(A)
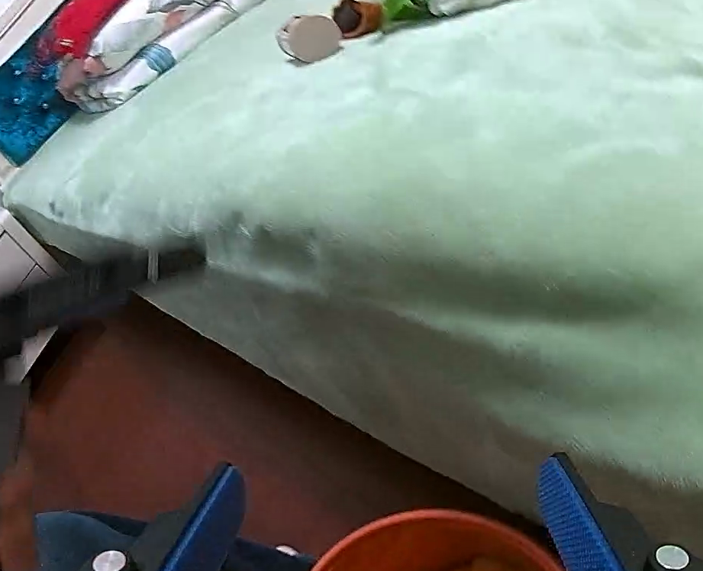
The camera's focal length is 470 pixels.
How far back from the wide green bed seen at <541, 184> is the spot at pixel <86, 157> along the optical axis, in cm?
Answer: By about 57.5 cm.
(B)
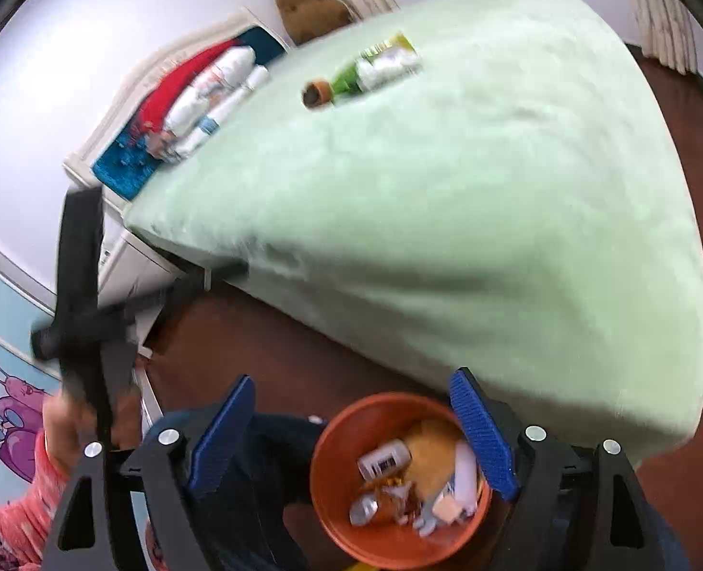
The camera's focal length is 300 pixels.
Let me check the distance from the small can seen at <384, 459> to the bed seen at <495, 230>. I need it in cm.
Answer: Around 39.9 cm.
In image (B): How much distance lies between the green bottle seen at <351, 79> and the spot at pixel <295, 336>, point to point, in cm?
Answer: Around 79.5 cm, point to point.
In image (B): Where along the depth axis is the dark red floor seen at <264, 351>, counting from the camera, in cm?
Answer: Its depth is about 99.2 cm.
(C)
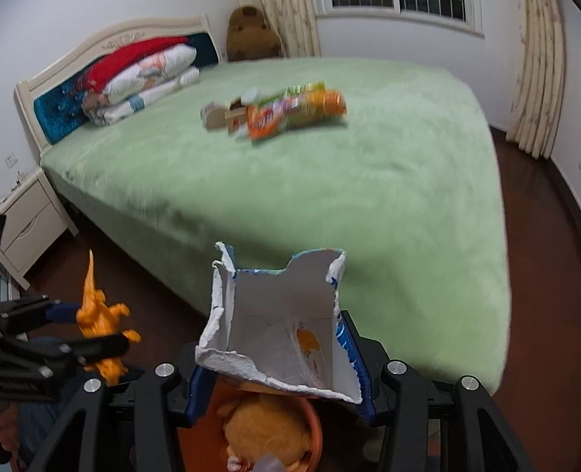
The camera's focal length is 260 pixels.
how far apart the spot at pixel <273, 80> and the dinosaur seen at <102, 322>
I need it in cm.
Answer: approx 90.8 cm
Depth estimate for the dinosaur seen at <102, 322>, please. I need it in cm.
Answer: I'd say 16.2 cm.
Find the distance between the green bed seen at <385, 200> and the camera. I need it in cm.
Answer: Somewhere near 21.7 cm.
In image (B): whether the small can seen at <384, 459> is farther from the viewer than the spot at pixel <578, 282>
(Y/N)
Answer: Y
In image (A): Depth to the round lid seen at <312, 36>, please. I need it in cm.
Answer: Around 37.8 cm.
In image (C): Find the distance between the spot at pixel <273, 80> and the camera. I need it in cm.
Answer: It's roughly 80.9 cm from the lens.
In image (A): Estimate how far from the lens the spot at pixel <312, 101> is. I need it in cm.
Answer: About 30.9 cm from the camera.
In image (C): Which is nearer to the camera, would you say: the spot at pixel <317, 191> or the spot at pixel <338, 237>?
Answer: Looks like the spot at pixel <338, 237>.
